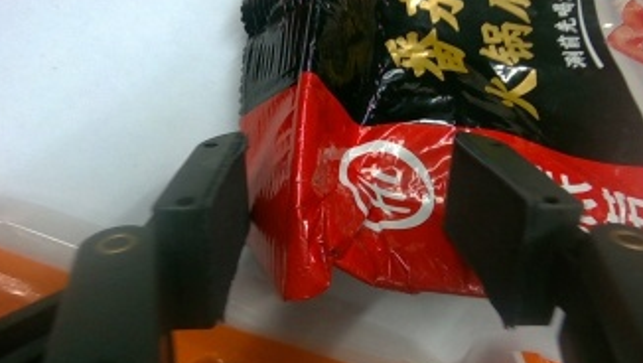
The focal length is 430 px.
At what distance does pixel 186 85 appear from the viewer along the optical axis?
0.131m

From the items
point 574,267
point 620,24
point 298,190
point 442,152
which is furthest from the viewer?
point 620,24

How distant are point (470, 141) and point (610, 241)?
3.5 cm

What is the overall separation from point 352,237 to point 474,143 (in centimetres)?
3.3

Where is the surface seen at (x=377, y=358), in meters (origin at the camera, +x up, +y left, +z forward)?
(-0.046, -0.015, 0.111)

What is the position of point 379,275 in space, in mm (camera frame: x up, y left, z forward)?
(-21, -13, 95)

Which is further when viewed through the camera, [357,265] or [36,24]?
[36,24]

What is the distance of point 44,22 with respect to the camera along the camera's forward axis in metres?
0.130

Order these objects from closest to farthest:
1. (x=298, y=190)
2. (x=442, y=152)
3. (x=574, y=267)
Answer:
(x=574, y=267), (x=298, y=190), (x=442, y=152)

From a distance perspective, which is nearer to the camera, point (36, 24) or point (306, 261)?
point (306, 261)

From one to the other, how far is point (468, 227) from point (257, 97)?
59mm

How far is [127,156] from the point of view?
0.119m

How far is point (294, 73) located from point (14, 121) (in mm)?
80

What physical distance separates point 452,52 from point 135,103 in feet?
0.318

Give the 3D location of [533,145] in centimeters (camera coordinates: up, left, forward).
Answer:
(1.0, -5.8, 11.6)

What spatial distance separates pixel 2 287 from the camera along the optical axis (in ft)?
0.310

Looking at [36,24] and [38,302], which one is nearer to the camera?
[38,302]

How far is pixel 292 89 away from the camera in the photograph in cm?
10.2

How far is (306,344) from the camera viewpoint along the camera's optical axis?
0.359 ft

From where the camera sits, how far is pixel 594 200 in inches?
4.33

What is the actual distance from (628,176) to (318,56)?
89mm

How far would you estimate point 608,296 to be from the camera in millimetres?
57

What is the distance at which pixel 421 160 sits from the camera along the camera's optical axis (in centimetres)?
11.1
